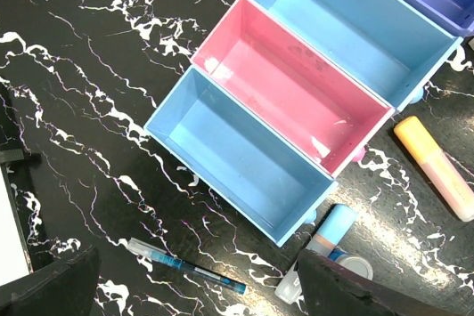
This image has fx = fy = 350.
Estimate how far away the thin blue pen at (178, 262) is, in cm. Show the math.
Actual size ≈ 14.1 cm
Edge pixels: (129, 244), (246, 288)
Size in pixels = √((246 − 129)² + (288 − 244)²) = 125 px
Depth = focal length × actual size ÷ size in pixels = 350 × 14.1 ÷ 125 = 39.5 cm
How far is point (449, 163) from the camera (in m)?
0.336
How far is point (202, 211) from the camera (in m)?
0.390
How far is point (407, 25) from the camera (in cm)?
30.1
